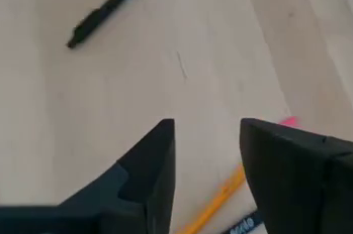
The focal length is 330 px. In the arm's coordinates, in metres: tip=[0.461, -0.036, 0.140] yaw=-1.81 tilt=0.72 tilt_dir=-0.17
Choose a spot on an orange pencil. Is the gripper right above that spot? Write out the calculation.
Orange pencil: at (211, 205)
Where the gripper would land: (205, 169)
Gap right in the picture ≈ 0.004 m
Gap up in the picture ≈ -0.025 m
Picture right, in the arm's axes = (cos(yaw), sin(yaw)) = (cos(-1.81), sin(-1.81)) = (-0.237, -0.972)
Picture up, in the arm's axes = (-sin(yaw), cos(yaw)) = (0.972, -0.237)
Move = gap right · picture right + gap up · picture up = 0.004 · (-0.237, -0.972) + (-0.025) · (0.972, -0.237) = (-0.025, 0.002) m
New position = tip + move = (0.461, -0.036) + (-0.025, 0.002) = (0.436, -0.034) m
Distance to move = √((-0.025)² + 0.002²) = 0.025 m
Lined up (within 0.02 m)? 0.025 ≥ 0.02, so no
